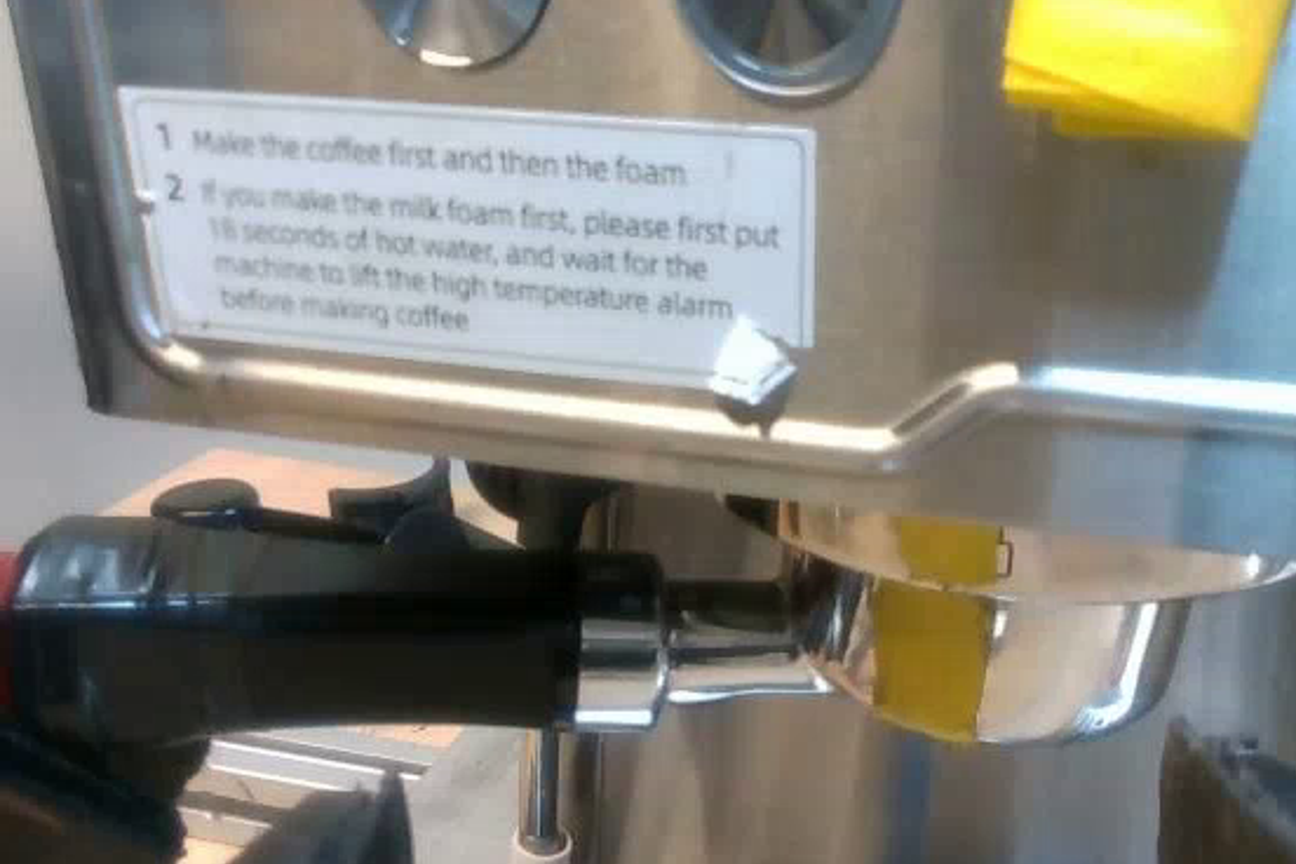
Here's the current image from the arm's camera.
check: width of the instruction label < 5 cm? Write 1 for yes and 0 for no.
1
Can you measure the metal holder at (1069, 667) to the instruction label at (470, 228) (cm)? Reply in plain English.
The distance is about 9.3 cm.
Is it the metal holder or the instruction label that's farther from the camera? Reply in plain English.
The metal holder is further away.
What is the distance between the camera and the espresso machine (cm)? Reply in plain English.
Roughly 13.8 cm from the viewpoint.
